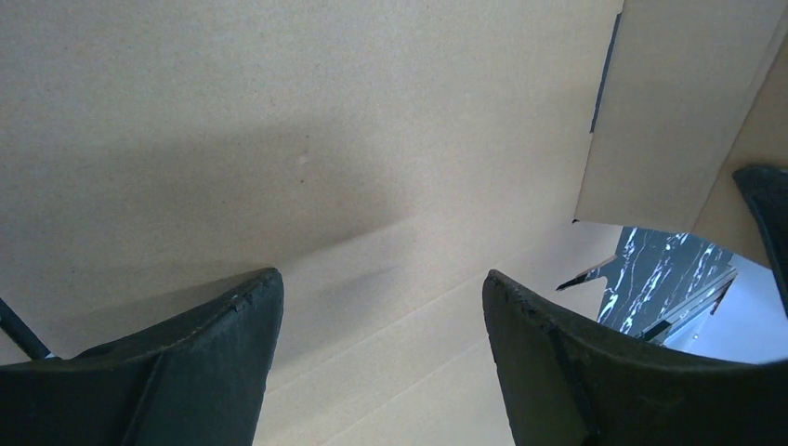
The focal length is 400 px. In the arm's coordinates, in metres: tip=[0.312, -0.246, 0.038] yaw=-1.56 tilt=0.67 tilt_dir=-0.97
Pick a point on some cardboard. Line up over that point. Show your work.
Cardboard: pixel (696, 48)
Where the gripper would land: (352, 248)
Error right in the picture ~ 0.168 m
Error up in the picture ~ 0.070 m
Picture right, in the arm's axes = (cos(yaw), sin(yaw)) = (cos(-1.56), sin(-1.56)) = (0.011, -1.000)
Picture up, in the arm's axes = (-sin(yaw), cos(yaw)) = (1.000, 0.011)
Move = error right * picture right + error up * picture up = 0.168 * (0.011, -1.000) + 0.070 * (1.000, 0.011) = (0.072, -0.167) m
Goal = tip + move = (0.312, -0.246) + (0.072, -0.167) = (0.384, -0.413) m
Length of the move = sqrt(0.072**2 + (-0.167)**2) = 0.182 m
Lined up before moving (within 0.02 m)? 0.182 >= 0.02, so no
